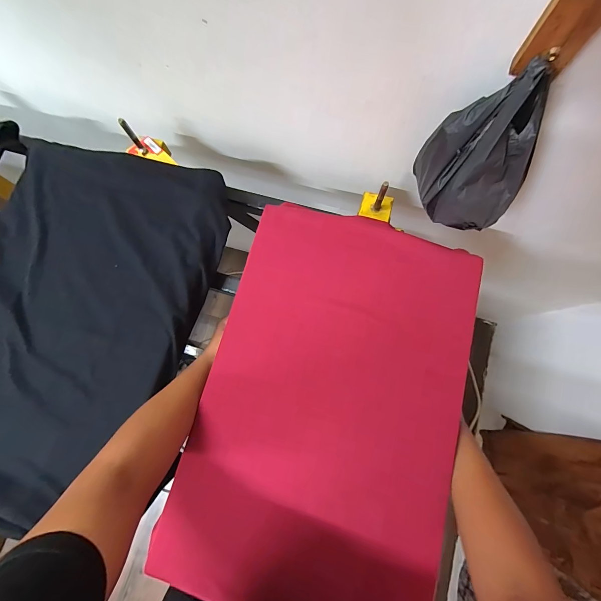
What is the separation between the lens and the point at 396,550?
43.4 centimetres

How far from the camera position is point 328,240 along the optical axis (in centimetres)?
57.7

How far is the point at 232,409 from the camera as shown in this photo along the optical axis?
19.10 inches

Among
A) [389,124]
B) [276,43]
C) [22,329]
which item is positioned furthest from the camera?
[389,124]

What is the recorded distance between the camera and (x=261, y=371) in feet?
1.681

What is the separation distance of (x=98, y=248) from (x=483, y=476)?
73.0 centimetres

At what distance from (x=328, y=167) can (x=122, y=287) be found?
55.0 cm

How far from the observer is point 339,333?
0.558 metres

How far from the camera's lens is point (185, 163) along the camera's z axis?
0.750 m

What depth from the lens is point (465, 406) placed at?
1025mm

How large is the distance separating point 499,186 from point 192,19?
1.858ft

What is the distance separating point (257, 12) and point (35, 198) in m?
0.543

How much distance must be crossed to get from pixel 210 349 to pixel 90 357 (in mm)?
190

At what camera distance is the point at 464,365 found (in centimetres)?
49.1

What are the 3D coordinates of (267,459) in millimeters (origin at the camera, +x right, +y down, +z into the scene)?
(-53, 253, 478)

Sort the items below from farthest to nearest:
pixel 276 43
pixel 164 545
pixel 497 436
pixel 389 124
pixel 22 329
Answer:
1. pixel 497 436
2. pixel 389 124
3. pixel 276 43
4. pixel 22 329
5. pixel 164 545

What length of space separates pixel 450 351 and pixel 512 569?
27.4 centimetres

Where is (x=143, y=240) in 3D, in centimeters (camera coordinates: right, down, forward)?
(-28.3, -10.8, 54.1)

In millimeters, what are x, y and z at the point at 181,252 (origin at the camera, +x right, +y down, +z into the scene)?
(-213, -85, 533)

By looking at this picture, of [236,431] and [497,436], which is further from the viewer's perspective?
[497,436]

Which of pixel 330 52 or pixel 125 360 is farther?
pixel 330 52

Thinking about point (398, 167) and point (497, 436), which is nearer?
point (398, 167)

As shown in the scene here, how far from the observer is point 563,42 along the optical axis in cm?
30.3
